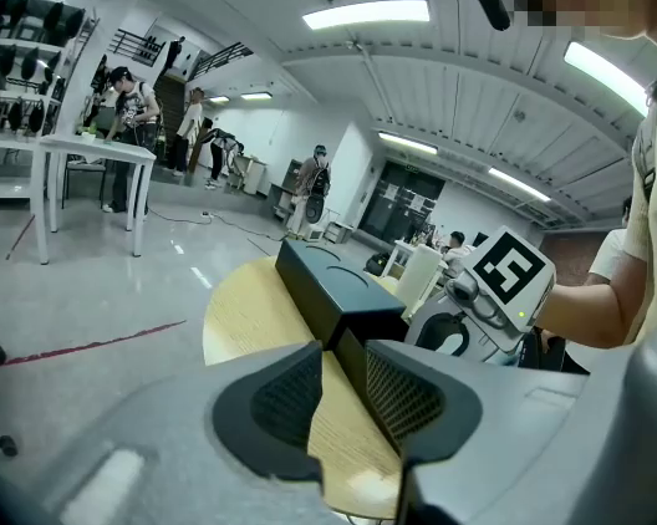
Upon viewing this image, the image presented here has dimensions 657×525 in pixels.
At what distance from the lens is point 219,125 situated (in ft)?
15.493

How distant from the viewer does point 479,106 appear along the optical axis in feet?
5.154

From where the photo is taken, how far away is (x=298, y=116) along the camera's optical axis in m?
3.452

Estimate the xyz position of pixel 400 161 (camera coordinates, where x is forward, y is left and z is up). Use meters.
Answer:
(4.200, -1.809, 2.588)

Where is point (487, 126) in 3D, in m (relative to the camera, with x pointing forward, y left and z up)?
(1.839, -2.353, 2.021)

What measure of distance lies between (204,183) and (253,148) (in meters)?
1.804

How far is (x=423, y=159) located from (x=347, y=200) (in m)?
2.210

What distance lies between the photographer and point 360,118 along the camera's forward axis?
310.5cm

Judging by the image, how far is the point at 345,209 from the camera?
14.094 feet

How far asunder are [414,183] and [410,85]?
8.408 ft

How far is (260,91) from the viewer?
11.732ft

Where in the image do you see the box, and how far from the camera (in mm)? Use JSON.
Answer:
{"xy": [326, 292], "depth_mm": 254}

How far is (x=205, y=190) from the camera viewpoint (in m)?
2.641

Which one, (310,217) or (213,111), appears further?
(213,111)

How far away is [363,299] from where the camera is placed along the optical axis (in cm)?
27.7

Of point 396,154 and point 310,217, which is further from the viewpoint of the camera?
point 396,154

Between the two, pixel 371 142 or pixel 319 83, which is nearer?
pixel 319 83

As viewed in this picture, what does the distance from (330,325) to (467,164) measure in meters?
4.772
